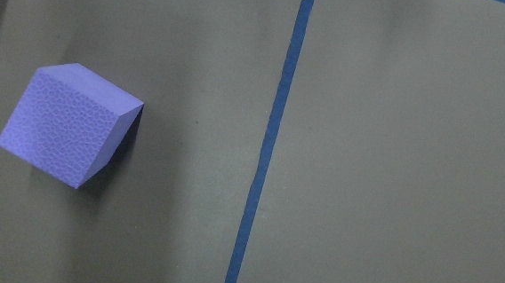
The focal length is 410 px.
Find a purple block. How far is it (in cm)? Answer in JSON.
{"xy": [71, 124], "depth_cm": 27.1}
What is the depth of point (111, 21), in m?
0.32
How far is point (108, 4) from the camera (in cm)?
31.7
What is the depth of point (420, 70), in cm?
33.6
